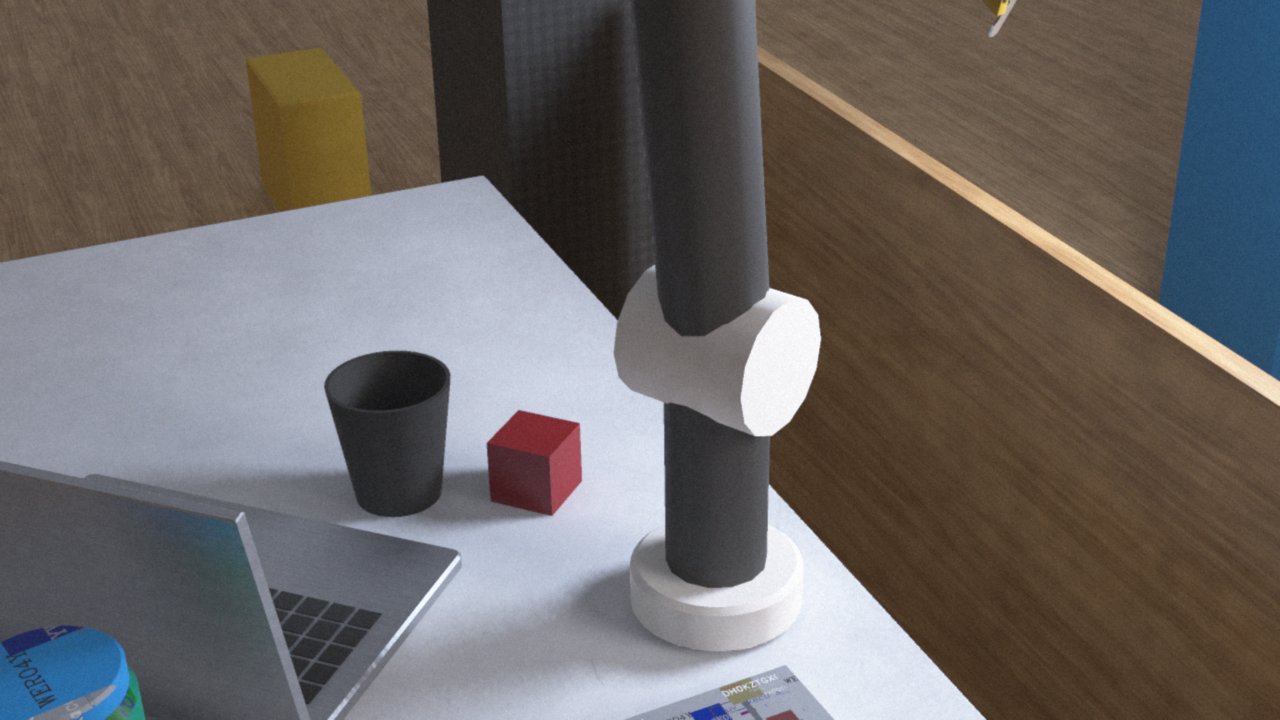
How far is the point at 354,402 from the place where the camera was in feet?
4.045

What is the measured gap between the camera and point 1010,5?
123.5 centimetres

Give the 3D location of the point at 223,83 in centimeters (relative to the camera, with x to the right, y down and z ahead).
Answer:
(-91.1, -60.5, 378.4)

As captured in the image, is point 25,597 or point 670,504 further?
point 670,504

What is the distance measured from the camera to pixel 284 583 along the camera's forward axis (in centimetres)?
113.2

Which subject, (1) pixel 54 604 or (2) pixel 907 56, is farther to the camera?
(2) pixel 907 56

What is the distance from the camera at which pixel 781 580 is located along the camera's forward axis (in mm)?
1087

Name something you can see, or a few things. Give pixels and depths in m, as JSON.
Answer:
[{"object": "cup", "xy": [395, 439], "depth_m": 1.176}, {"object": "laptop", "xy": [213, 593], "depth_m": 0.926}]

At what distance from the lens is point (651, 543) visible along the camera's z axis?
1.124m

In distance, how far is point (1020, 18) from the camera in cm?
408.3

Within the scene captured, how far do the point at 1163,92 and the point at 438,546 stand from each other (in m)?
2.849

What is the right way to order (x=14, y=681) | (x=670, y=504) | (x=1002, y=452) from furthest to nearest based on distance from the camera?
(x=1002, y=452) → (x=670, y=504) → (x=14, y=681)

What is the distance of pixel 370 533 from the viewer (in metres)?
1.180

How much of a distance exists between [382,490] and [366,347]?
0.260 meters

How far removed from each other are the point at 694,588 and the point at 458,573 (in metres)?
0.174

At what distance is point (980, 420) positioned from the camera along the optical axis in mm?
1352

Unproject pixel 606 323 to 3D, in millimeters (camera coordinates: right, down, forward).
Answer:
(-28, -31, 1468)

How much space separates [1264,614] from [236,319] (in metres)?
0.863
